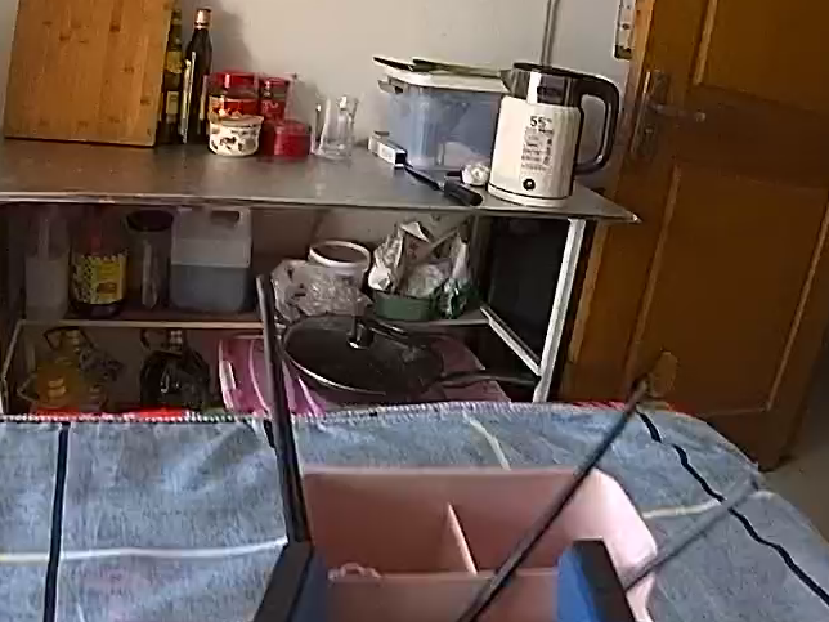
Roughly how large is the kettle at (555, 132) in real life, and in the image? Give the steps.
True size ≈ 23.6 cm
Endpoints: (547, 204), (563, 68)
Apparent size = √((563 - 547)² + (204 - 68)²) = 137 px
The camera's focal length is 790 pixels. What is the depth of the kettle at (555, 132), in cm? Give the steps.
Distance = focal length · true size / apparent size = 790 · 23.6 / 137 = 136.1 cm
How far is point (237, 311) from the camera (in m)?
1.54
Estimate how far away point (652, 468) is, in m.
0.64
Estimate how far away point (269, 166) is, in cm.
137.2
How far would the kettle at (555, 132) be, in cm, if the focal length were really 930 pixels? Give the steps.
Distance = focal length · true size / apparent size = 930 · 23.6 / 137 = 160.2 cm
